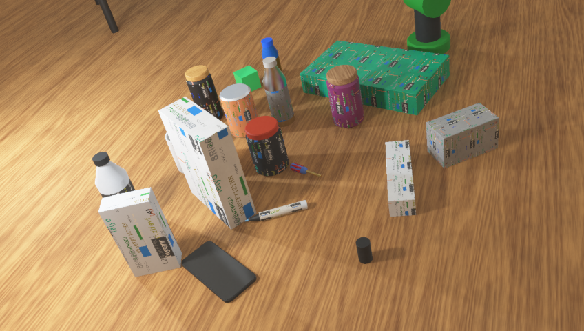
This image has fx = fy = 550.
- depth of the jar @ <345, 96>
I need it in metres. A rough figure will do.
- 1.2 metres
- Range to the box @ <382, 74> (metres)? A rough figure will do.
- 1.3 metres
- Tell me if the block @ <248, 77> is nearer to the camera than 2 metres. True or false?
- true
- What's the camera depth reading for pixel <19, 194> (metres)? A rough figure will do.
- 1.3 metres
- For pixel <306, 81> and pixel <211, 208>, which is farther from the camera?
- pixel <306, 81>
